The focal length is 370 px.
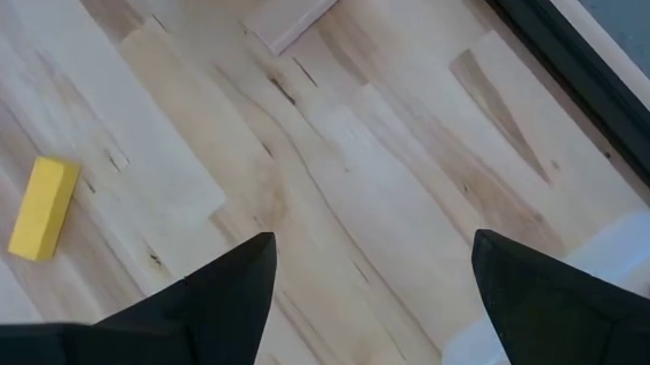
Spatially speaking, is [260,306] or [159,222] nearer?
[260,306]

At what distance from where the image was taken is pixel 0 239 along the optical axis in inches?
11.83

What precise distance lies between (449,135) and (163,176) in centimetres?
21.1

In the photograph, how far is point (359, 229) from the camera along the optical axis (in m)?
0.260

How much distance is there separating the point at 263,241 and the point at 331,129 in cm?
17.8

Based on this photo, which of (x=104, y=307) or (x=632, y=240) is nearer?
(x=632, y=240)

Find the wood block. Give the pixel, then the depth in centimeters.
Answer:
(301, 9), 25.8 centimeters

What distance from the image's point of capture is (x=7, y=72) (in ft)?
1.004

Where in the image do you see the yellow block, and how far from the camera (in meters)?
(44,208), 0.279 meters

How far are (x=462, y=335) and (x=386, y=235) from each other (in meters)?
0.085

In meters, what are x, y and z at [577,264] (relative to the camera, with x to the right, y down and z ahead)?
(0.162, 0.053, 0.230)

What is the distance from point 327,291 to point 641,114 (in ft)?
0.765

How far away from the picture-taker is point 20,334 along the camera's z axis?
0.121 feet

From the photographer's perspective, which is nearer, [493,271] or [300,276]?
[493,271]

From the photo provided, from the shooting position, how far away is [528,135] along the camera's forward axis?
0.245m

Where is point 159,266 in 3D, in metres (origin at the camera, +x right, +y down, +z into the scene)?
(-0.123, 0.062, 0.280)

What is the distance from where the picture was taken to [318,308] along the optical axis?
26.1 centimetres

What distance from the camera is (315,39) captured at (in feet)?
0.886

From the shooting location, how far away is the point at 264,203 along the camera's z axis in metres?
0.271
